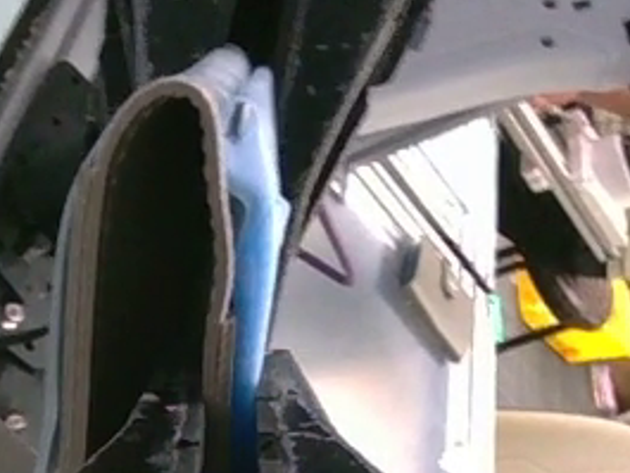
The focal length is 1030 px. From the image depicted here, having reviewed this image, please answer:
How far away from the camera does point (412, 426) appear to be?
0.874m

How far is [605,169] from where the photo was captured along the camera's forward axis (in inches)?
58.39

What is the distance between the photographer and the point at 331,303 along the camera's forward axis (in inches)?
32.42

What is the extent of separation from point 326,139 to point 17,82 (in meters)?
0.471

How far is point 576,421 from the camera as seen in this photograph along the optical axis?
156.2 centimetres

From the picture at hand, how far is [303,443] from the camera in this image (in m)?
0.104

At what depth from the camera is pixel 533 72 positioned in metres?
0.480

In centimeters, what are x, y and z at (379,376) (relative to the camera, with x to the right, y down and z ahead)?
(5.1, 11.5, 85.0)

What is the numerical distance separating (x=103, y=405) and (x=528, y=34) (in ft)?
1.301

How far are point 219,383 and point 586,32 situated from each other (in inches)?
15.58

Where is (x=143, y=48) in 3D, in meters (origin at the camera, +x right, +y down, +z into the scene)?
(-0.027, -0.029, 0.158)

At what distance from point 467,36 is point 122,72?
300 millimetres

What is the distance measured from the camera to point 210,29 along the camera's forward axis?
0.158 meters

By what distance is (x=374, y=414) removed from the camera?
82.3 centimetres

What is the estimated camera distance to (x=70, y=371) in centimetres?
11.6

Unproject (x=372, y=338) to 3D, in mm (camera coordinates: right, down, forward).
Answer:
(46, 85, 859)
